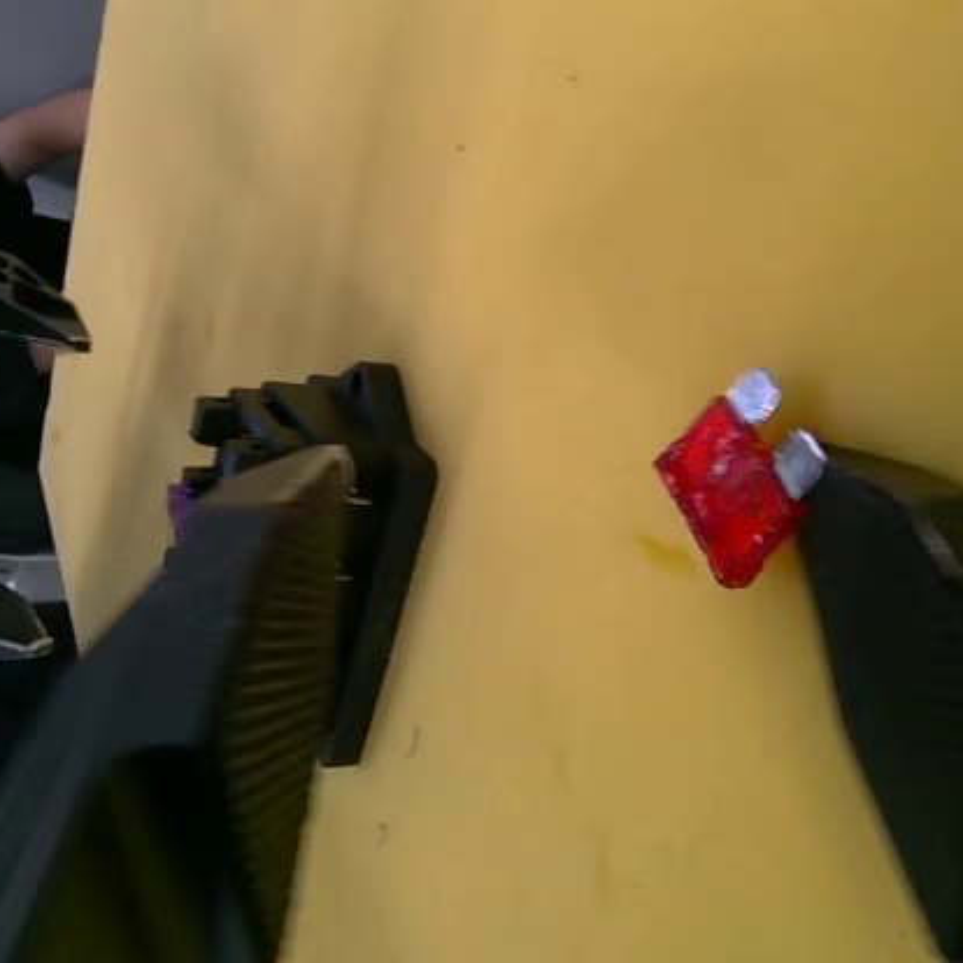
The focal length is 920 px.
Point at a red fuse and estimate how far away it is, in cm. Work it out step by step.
Location: (733, 491)
Edge pixels: (691, 425), (793, 527)
Size in the image = √((793 − 691)² + (527 − 425)²) = 144 px
Physical size ≈ 1.5 cm
Distance from the camera = focal length × physical size ÷ size in the image = 920 × 1.5 ÷ 144 = 9.6 cm
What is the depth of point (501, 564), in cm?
14.0
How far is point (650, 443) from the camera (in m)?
0.115
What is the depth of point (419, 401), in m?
0.167
